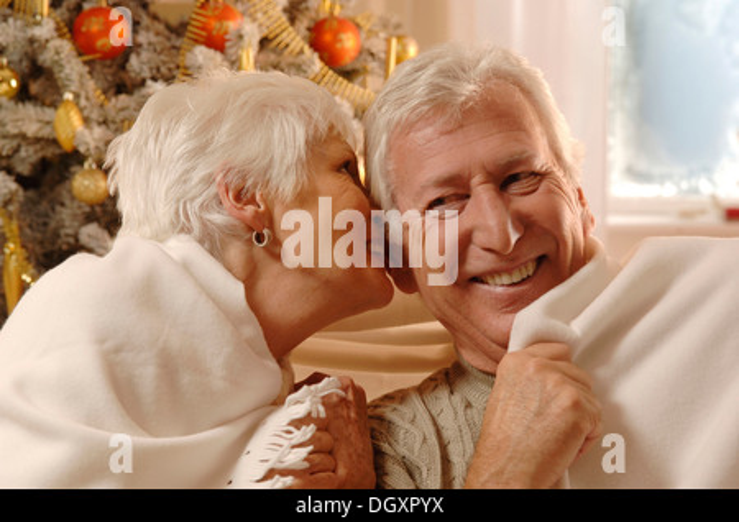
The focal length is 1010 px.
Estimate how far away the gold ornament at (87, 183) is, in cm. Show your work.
Opposite edges: (88, 161), (88, 205)
Actual size ≈ 11.1 cm
Apparent size = 205 - 161 = 44 px
Depth = focal length × actual size / apparent size = 1010 × 11.1 / 44 = 254.8 cm
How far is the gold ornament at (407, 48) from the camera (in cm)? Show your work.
Opposite edges: (397, 34), (397, 65)
Actual size ≈ 8.9 cm
Apparent size = 65 - 34 = 31 px
Depth = focal length × actual size / apparent size = 1010 × 8.9 / 31 = 290.0 cm
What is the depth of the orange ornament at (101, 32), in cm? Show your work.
Opposite edges: (71, 32), (131, 32)
Actual size ≈ 15.5 cm
Apparent size = 131 - 71 = 60 px
Depth = focal length × actual size / apparent size = 1010 × 15.5 / 60 = 260.9 cm
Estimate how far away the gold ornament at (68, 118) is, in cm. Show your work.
Opposite edges: (74, 94), (61, 148)
Actual size ≈ 14.0 cm
Apparent size = √((74 - 61)² + (148 - 94)²) = 56 px
Depth = focal length × actual size / apparent size = 1010 × 14.0 / 56 = 252.5 cm
